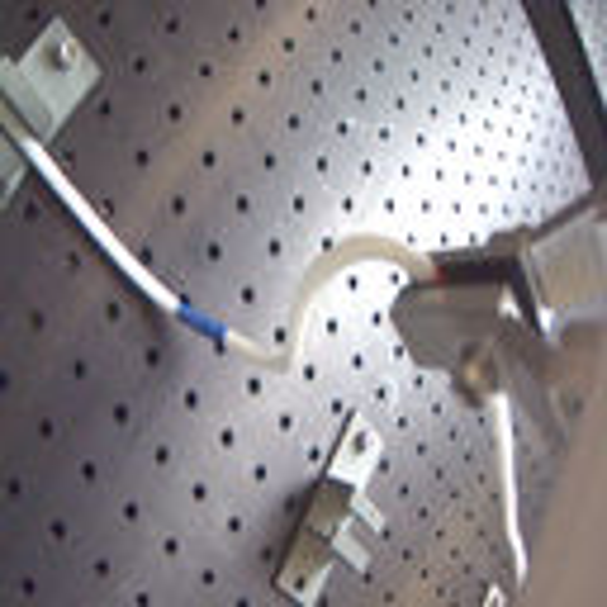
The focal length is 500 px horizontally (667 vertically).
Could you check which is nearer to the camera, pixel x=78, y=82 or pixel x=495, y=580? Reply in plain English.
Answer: That would be pixel x=78, y=82.
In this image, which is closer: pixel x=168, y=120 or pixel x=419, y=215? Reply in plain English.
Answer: It looks like pixel x=168, y=120 is nearer.
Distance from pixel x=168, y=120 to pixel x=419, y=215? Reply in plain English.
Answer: Close to 17.6 cm.
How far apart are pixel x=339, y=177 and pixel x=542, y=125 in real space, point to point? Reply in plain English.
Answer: Around 27.3 cm.
